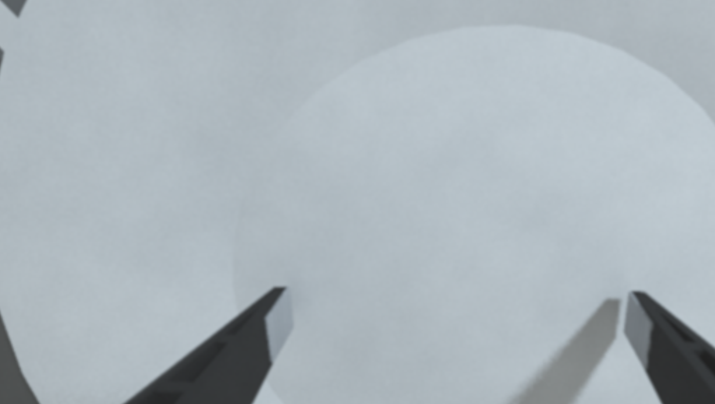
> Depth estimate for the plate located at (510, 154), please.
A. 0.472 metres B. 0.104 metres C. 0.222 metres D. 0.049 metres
B.
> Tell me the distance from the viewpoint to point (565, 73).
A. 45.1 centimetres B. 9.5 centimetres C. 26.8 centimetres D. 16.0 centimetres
B.
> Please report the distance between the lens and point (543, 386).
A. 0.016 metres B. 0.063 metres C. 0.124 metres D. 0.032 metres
C.
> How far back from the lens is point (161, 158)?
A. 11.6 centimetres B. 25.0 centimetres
A.
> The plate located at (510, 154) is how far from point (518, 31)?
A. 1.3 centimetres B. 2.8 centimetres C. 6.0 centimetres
B.
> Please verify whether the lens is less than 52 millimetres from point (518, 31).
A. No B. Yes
A.
